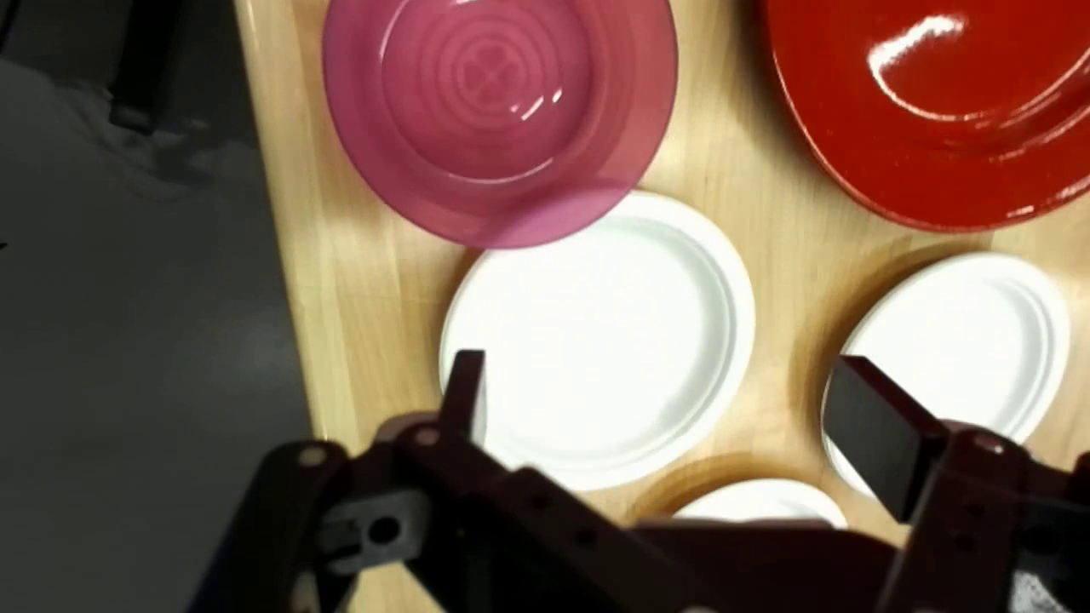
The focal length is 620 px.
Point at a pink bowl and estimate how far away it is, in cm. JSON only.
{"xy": [501, 120], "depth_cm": 25.2}
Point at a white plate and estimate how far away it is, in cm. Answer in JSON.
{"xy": [595, 340], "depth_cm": 29.9}
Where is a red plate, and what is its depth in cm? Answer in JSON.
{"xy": [937, 144], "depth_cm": 29.6}
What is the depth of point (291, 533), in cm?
8.8
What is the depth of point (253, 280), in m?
1.212
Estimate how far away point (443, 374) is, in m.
0.276
